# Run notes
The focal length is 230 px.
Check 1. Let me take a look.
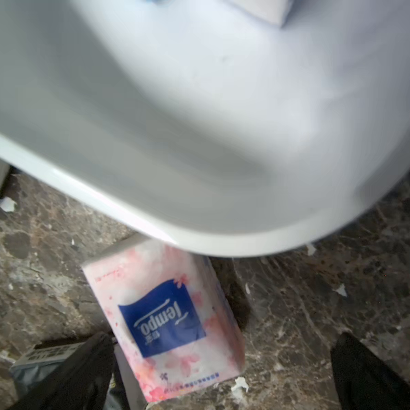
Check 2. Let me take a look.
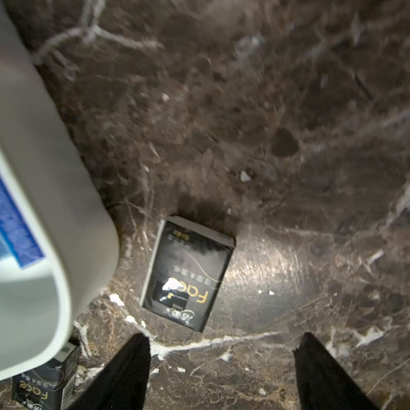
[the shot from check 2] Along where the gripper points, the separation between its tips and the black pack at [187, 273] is 5.1 cm.
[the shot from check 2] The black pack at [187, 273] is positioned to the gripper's left.
